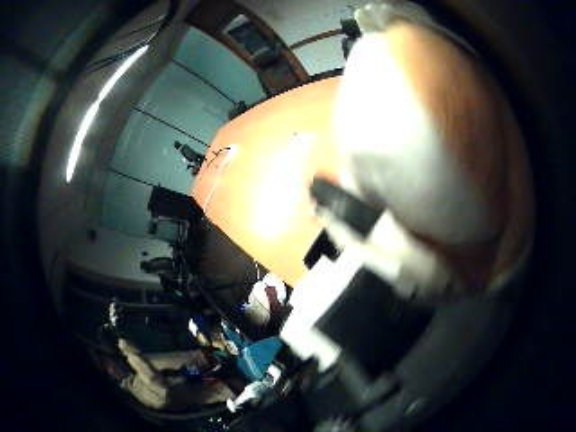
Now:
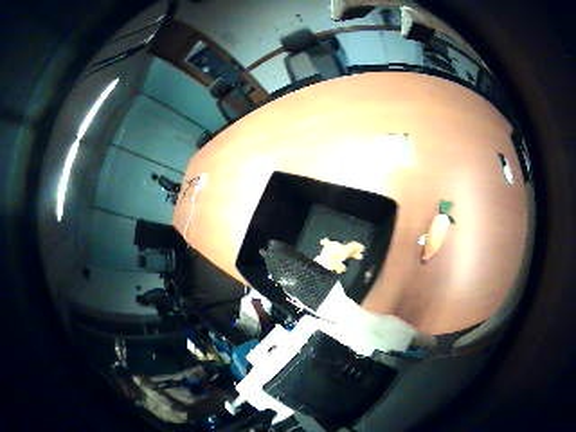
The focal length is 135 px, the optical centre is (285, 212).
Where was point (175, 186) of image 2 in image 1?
[197, 157]
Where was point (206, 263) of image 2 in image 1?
[221, 237]
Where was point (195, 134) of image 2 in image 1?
[225, 107]
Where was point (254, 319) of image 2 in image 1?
[265, 307]
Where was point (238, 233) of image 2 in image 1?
[274, 214]
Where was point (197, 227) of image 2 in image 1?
[219, 199]
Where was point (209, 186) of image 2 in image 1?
[239, 158]
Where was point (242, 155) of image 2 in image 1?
[286, 129]
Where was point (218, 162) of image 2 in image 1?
[254, 134]
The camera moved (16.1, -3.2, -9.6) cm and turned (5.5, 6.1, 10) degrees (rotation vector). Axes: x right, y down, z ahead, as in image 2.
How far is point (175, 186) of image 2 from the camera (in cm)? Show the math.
Same point in image 1: (197, 157)
Lens distortion: too large to triangulate
Depth by eye ~ 303.5 cm
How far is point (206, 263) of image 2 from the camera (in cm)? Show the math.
Same point in image 1: (221, 237)
Lens distortion: too large to triangulate
Depth by eye ~ 233.7 cm
